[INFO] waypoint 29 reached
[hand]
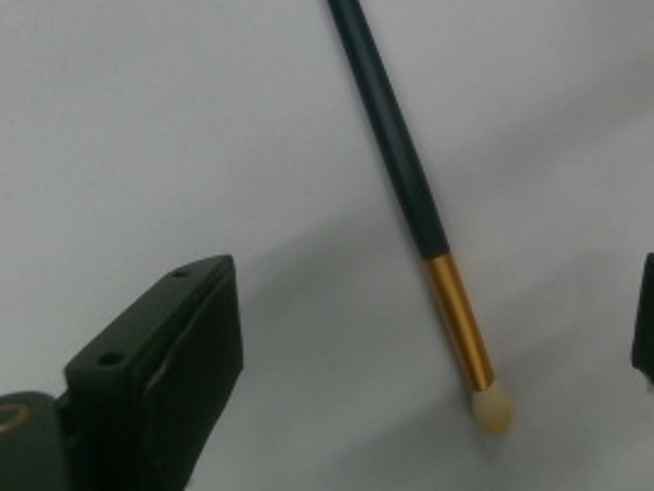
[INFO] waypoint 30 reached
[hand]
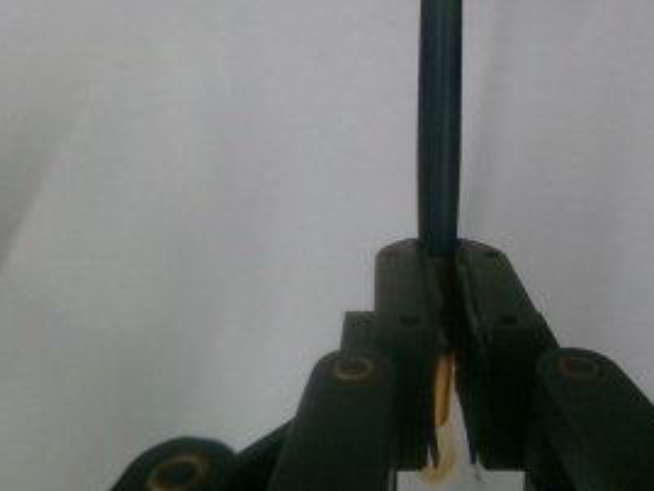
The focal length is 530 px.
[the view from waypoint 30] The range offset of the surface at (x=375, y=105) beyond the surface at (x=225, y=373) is 31 millimetres.
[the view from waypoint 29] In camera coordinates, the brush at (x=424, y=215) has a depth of 125 millimetres.
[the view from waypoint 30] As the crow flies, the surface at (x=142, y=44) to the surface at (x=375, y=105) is 107 millimetres.
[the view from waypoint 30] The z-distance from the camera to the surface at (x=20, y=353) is 208 millimetres.
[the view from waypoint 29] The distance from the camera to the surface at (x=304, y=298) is 134 millimetres.
